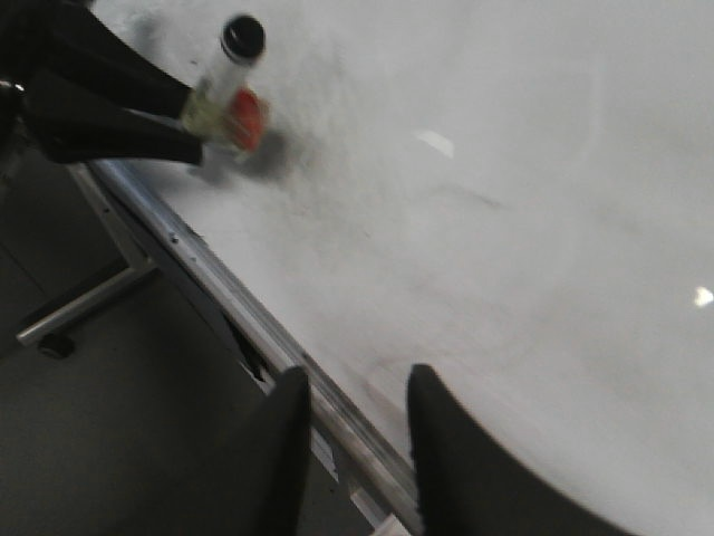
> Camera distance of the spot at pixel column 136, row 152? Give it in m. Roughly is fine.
about 0.26 metres
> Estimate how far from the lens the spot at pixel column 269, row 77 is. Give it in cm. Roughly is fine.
about 28 centimetres
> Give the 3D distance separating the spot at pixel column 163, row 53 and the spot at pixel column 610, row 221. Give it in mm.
about 273 millimetres
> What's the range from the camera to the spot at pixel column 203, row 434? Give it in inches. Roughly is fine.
about 47 inches
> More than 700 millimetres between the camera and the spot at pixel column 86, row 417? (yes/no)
yes
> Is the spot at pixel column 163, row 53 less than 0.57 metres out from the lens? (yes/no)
yes
